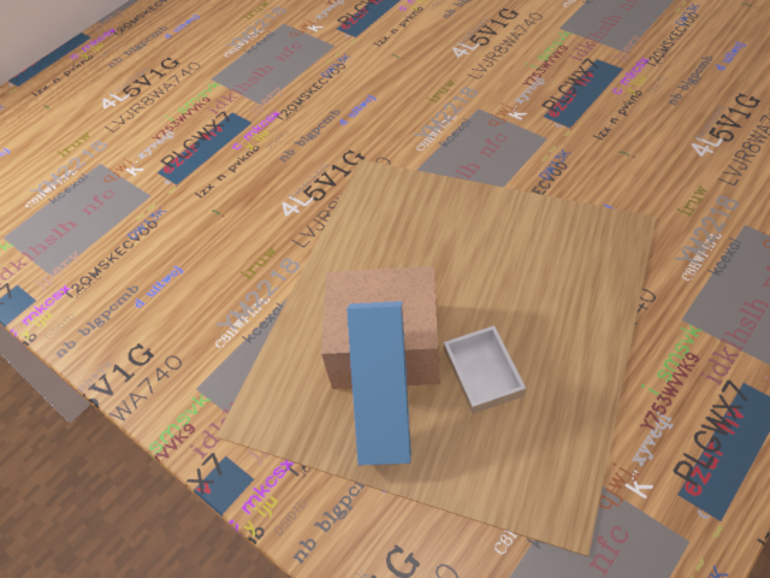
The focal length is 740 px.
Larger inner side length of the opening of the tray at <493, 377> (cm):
7.0
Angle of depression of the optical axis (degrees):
54
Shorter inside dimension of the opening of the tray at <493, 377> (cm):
4.8
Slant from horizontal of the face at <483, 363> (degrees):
0
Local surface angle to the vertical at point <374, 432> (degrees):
46
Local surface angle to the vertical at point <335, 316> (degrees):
90
